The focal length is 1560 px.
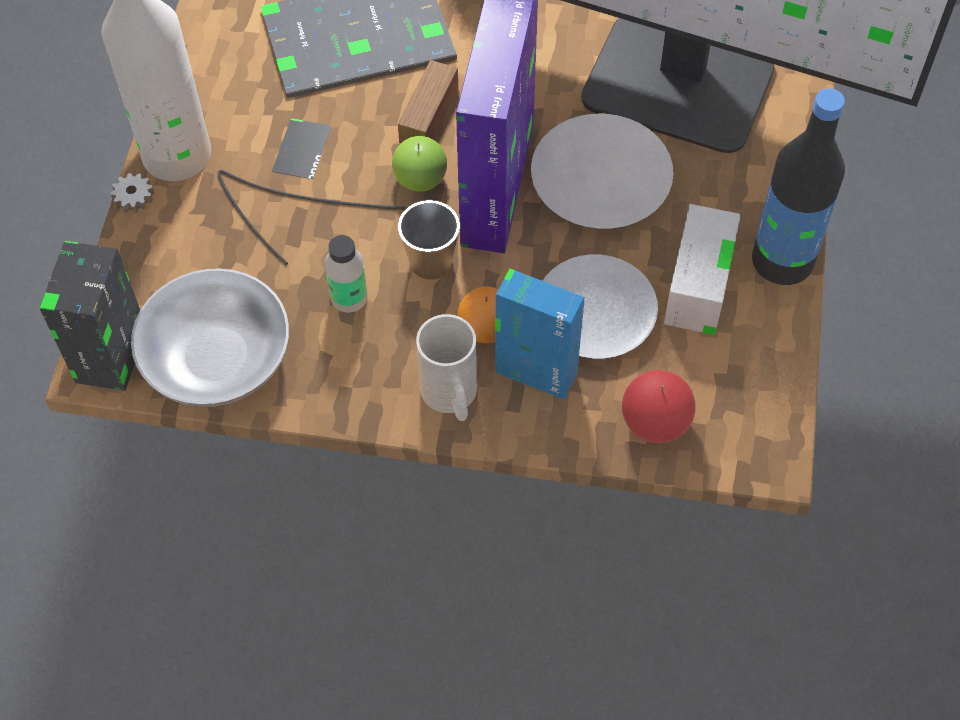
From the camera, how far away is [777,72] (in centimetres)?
202.9

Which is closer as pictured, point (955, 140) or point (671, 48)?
point (671, 48)

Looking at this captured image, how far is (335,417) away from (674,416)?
386 mm

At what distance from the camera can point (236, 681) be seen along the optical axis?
2527mm

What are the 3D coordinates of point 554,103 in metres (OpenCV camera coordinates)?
(0.096, -0.330, 2.006)

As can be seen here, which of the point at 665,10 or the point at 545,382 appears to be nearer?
the point at 545,382

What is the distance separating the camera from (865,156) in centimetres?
304.1

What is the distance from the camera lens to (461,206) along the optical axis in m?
1.822

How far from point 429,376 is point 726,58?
0.636m

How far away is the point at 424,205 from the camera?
1838 mm

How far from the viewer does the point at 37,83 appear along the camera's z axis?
3.146 m

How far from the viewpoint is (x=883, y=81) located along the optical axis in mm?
1865

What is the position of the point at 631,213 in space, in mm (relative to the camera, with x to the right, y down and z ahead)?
(185, -179, 1904)

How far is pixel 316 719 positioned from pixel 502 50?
4.060 feet

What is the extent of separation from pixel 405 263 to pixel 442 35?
0.354 metres

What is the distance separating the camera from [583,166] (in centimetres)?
195.1

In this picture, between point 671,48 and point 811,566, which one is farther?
point 811,566
